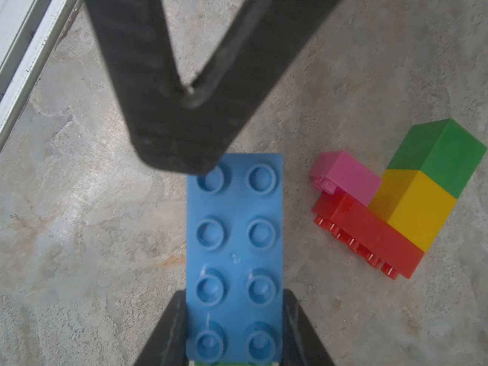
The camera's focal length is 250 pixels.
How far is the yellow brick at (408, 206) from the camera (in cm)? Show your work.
Actual span ≈ 3.9 cm
Edge pixels: (393, 228), (430, 178)
Span in the image = √((430 - 393)² + (228 - 178)²) = 62 px
Depth = focal length × actual span / span in the image = 250 × 3.9 / 62 = 15.7 cm
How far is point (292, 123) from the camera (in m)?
0.193
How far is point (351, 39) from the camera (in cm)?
20.1
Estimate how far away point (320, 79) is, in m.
0.197
